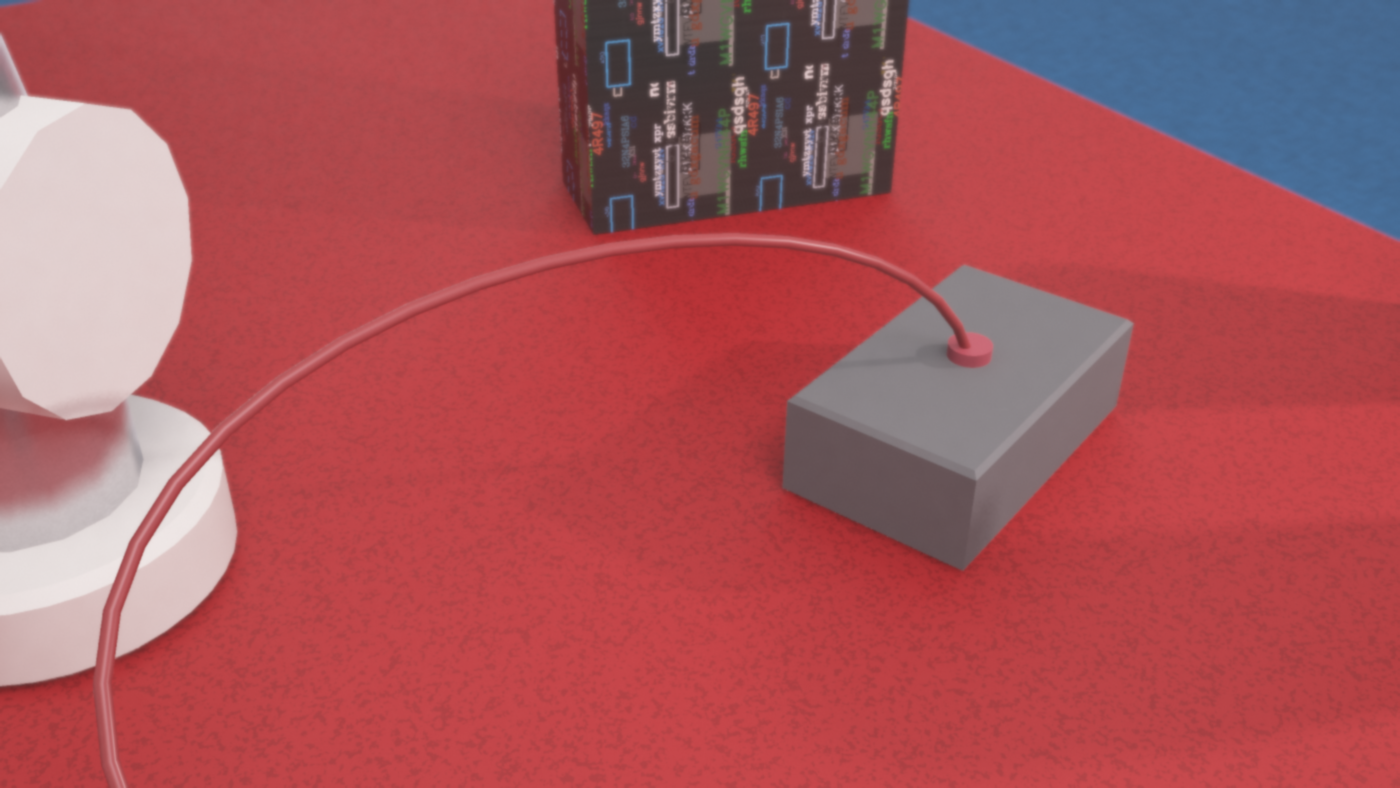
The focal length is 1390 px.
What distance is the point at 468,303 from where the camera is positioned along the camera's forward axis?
0.61 m

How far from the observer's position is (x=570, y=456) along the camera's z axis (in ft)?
1.69

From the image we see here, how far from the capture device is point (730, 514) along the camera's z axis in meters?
0.49

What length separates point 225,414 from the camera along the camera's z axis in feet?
1.75

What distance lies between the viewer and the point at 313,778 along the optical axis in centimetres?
38.8

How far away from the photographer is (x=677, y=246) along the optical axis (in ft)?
1.31

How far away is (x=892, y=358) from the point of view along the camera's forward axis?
49.5 cm

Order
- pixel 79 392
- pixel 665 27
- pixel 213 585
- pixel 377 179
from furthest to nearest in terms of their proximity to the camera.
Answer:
pixel 377 179, pixel 665 27, pixel 213 585, pixel 79 392

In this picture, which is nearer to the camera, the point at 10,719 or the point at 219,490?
the point at 10,719

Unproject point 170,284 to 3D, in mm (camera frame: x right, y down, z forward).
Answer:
(-158, -33, 416)

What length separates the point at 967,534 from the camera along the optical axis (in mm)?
452

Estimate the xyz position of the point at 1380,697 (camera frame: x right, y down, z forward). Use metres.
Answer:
(0.204, 0.091, 0.417)

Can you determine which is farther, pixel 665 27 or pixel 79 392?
pixel 665 27

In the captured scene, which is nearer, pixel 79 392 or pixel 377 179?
pixel 79 392

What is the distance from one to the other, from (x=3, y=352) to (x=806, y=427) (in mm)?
247

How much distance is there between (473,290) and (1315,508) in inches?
12.28

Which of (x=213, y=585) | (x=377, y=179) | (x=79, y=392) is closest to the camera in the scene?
(x=79, y=392)

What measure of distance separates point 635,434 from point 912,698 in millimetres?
160

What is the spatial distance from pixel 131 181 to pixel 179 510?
10.3cm

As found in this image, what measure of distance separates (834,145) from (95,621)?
406mm

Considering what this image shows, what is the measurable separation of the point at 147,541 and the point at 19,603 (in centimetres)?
10.8

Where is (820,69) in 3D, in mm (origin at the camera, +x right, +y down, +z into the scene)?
(56, -152, 651)

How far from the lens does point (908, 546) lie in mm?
473
